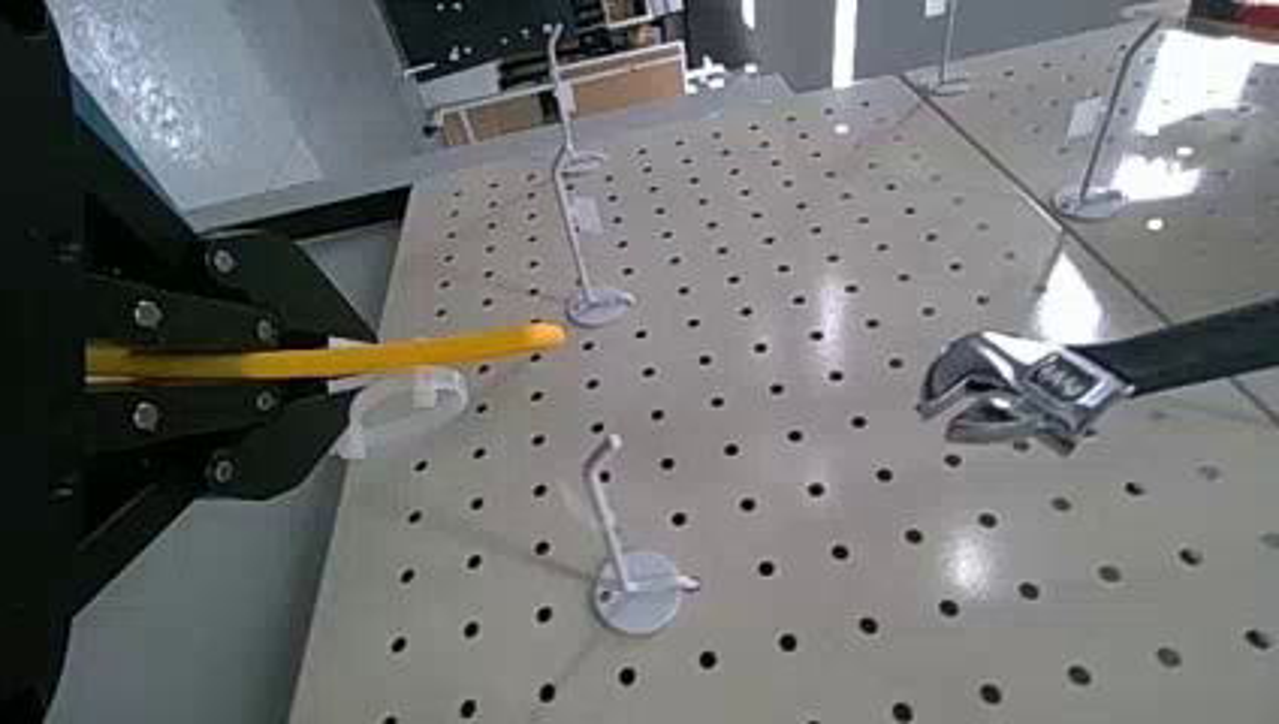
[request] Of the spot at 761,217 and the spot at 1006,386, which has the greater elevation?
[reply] The spot at 1006,386.
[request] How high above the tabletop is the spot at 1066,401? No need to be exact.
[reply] 87 millimeters.
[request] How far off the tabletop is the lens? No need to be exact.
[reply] 237 millimeters.
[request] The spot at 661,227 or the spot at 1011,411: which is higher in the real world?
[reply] The spot at 1011,411.
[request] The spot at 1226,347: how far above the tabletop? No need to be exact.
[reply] 90 millimeters.
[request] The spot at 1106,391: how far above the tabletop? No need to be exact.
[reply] 86 millimeters.
